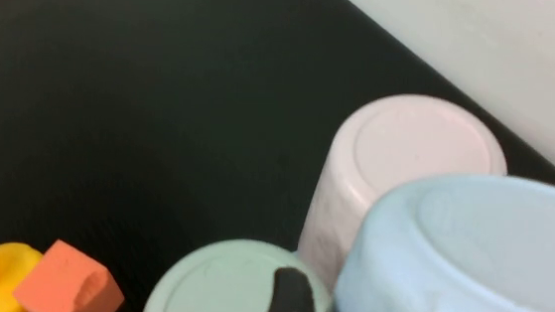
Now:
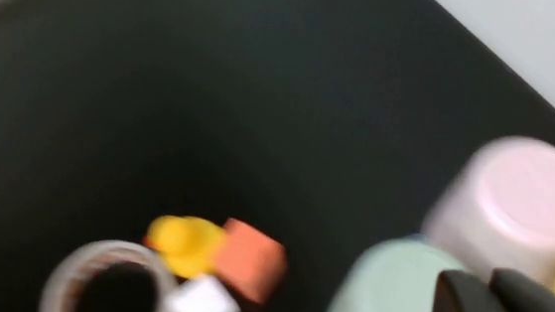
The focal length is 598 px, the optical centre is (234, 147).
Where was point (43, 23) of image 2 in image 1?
out of view
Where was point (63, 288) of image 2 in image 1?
out of view
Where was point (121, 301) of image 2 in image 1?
out of view
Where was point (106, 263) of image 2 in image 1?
out of view
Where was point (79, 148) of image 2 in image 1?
out of view
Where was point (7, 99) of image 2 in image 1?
out of view
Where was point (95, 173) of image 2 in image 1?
out of view
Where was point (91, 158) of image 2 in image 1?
out of view
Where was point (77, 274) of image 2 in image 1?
out of view
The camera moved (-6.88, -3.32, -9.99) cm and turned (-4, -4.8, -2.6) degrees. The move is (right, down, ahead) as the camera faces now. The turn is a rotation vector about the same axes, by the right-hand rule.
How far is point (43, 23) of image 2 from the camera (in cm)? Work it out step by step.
In image 1: out of view, so can't triangulate
Depth ~ 62.1 cm
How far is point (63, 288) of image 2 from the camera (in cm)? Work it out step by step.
In image 1: out of view, so can't triangulate
Depth ~ 44.9 cm
